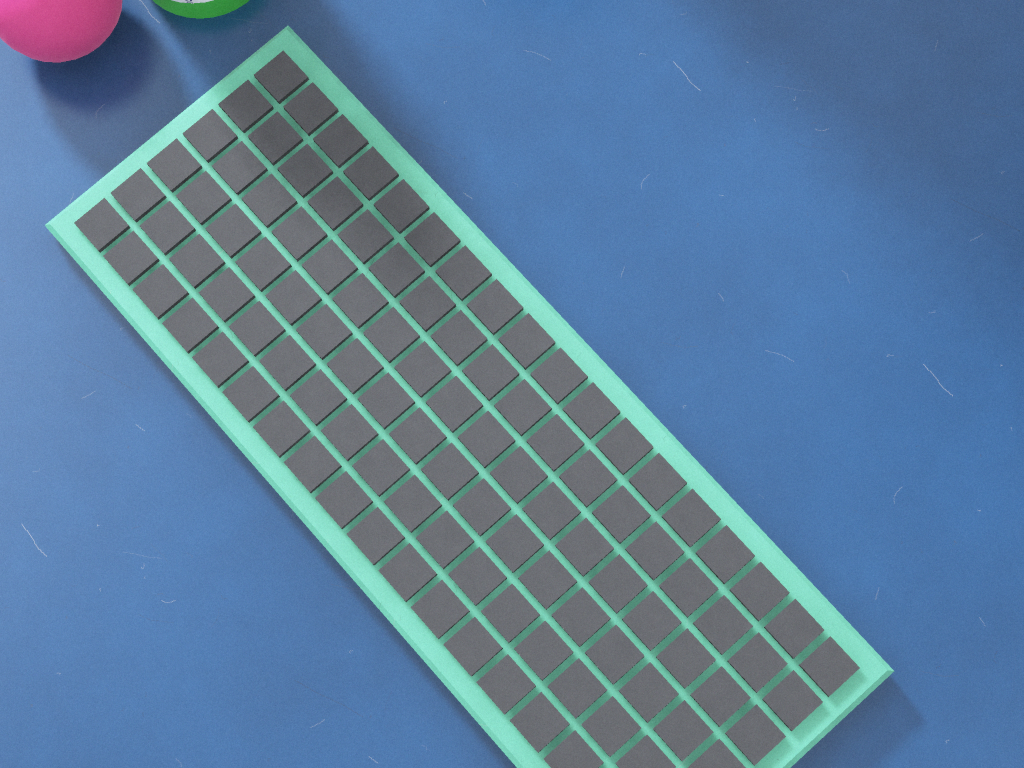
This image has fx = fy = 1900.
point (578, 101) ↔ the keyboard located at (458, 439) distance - 15.5 cm.
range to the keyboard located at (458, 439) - 74.1 cm.
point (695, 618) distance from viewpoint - 72.0 cm.
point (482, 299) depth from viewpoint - 75.1 cm.
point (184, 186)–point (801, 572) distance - 29.1 cm.
